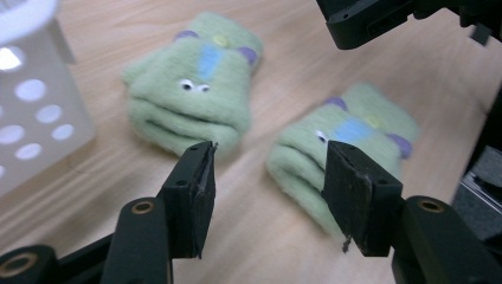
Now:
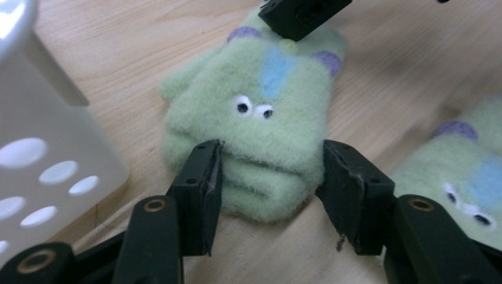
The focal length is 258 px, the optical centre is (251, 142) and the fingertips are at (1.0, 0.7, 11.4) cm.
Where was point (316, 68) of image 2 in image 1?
[238, 57]
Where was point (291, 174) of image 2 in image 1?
[226, 124]
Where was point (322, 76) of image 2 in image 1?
[242, 63]
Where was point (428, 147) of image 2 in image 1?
[313, 112]
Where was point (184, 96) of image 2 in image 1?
[142, 76]
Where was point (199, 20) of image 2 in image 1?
[151, 27]
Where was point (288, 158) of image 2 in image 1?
[222, 113]
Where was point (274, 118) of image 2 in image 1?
[209, 90]
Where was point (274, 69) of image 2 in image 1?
[207, 59]
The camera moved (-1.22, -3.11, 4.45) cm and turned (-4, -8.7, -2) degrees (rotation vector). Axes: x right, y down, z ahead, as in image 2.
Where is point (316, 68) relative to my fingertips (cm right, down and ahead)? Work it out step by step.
Match in image 1: (238, 57)
Lens distortion: small
Without the rotation = (238, 57) rotated by (4, 8.7, 2) degrees = (281, 36)
Parallax in x = 281 - 316 = -35 px
Pixels from centre = 281 - 251 = 30 px
Depth = (focal length · move right - pixels from centre · move ahead) / parallax = (258 · (-1.22) - 30 · 4.45) / (-35) = (-314.76 - 133.5) / (-35) = -448.26 / (-35) = 12.8 cm
Right of the camera = (x - centre x) · depth / focal length = (316 - 251) · 12.8 / 258 = 3.2 cm
Down from the camera = (y - centre y) · depth / focal length = (68 - 142) · 12.8 / 258 = -3.7 cm
Offset = (right, down, depth) - fingertips = (3.2, -3.7, 12.8) - (1.0, 0.7, 11.4) = (2.2, -4.4, 1.4) cm
Between the fingers? no
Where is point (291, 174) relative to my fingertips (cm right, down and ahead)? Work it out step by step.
Match in image 1: (226, 124)
Lens distortion: small
Without the rotation = (226, 124) rotated by (4, 8.7, 2) degrees = (266, 106)
Parallax in y = 106 - 174 = -68 px
Pixels from centre = 106 - 142 = -36 px
Depth = (focal length · move down - pixels from centre · move ahead) / parallax = (258 · (-3.11) - (-36) · 4.45) / (-68) = (-802.38 - (-160.2)) / (-68) = -642.18 / (-68) = 9.4 cm
Right of the camera = (x - centre x) · depth / focal length = (291 - 251) · 9.4 / 258 = 1.5 cm
Down from the camera = (y - centre y) · depth / focal length = (174 - 142) · 9.4 / 258 = 1.2 cm
Offset = (right, down, depth) - fingertips = (1.5, 1.2, 9.4) - (1.0, 0.7, 11.4) = (0.5, 0.5, -2.0) cm
Between the fingers? yes
